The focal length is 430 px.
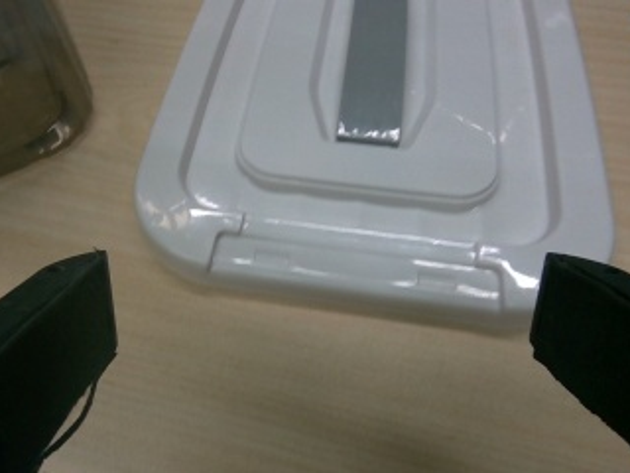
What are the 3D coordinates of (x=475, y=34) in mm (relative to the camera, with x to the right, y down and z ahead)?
(73, -93, 201)

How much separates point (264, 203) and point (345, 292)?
46 mm

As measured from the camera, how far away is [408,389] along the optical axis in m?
0.138

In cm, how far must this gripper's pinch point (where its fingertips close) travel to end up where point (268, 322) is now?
4.4

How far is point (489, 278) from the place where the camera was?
0.468 ft

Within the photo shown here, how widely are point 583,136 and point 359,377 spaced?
0.124m

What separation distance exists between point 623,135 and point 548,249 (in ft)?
0.265

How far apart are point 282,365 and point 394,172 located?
8.0 centimetres

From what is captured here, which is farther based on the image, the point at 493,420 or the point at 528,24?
the point at 528,24

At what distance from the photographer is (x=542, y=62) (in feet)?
0.626

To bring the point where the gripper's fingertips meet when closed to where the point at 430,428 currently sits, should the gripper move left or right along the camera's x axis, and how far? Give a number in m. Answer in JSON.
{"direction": "right", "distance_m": 0.034}

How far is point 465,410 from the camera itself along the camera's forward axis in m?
0.135

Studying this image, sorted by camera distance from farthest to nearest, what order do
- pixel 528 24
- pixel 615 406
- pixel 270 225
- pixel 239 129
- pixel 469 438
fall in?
pixel 528 24
pixel 239 129
pixel 270 225
pixel 469 438
pixel 615 406

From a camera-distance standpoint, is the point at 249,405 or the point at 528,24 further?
the point at 528,24

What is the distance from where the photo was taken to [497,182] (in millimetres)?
161

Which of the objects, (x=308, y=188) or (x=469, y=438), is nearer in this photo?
(x=469, y=438)

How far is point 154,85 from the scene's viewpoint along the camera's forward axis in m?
0.196

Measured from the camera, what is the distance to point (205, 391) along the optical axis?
0.444 feet

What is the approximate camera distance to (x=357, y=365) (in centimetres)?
14.1

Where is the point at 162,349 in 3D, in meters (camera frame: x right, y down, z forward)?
(-0.052, 0.038, 0.141)

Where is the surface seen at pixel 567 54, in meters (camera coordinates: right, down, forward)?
(0.109, -0.079, 0.192)

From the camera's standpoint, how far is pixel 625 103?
195 mm

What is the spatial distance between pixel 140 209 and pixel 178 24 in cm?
12.1

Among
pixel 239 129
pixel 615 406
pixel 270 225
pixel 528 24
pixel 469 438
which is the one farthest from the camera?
pixel 528 24

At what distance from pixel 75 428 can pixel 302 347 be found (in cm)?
7.6

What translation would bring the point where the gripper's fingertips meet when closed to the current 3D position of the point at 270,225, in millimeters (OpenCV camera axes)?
(-16, -10, 39)

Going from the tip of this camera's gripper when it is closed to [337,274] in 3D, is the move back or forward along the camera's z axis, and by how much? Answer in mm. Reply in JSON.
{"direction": "forward", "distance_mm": 30}
